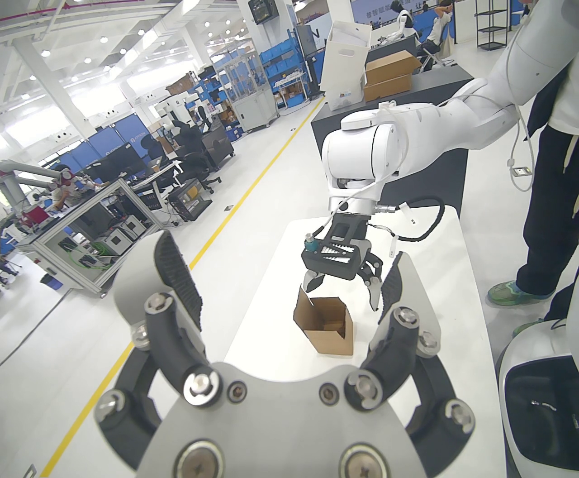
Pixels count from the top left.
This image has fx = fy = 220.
distance from pixel (456, 327) to pixel (503, 355) (metres): 0.50
range delta pixel (243, 29) minus pixel (281, 325) (metres): 5.57
camera-nearest of pixel (62, 54) and pixel (503, 355): pixel (503, 355)
depth of pixel (152, 225) (metres): 3.14
depth to pixel (456, 327) (metres): 0.43
lens-to-pixel (232, 217) distance (metres): 2.74
